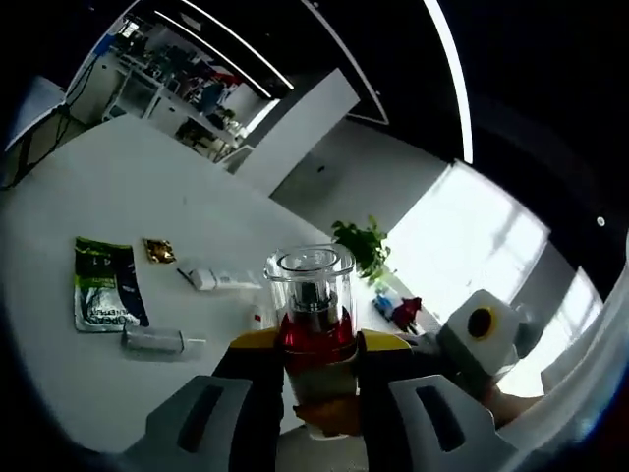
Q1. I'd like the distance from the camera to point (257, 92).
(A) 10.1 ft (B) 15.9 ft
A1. B

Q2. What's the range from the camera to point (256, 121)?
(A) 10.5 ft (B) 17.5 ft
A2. B

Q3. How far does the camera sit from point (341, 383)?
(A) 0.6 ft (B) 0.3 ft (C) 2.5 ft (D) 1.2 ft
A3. B

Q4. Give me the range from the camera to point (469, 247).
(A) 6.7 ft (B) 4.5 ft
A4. A

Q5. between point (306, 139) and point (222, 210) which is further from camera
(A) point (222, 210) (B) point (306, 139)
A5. B

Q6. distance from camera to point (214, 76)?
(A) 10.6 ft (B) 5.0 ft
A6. A

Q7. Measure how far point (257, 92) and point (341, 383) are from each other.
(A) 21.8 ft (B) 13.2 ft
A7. A

